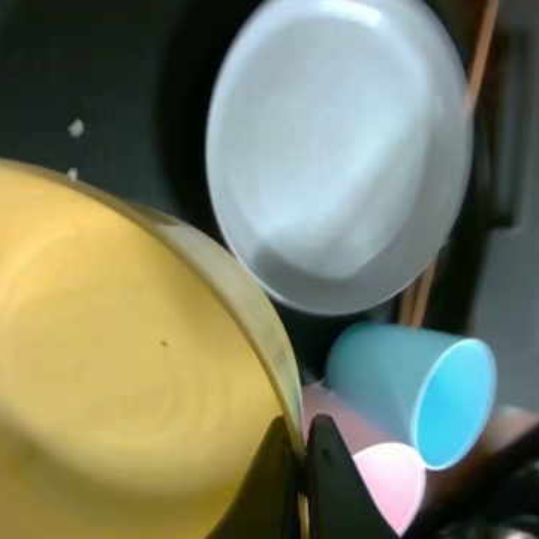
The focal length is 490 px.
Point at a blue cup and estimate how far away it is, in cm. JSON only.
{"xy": [412, 375], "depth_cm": 26.0}
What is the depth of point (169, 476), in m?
0.132
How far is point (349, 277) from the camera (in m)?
0.312
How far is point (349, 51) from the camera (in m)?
0.279
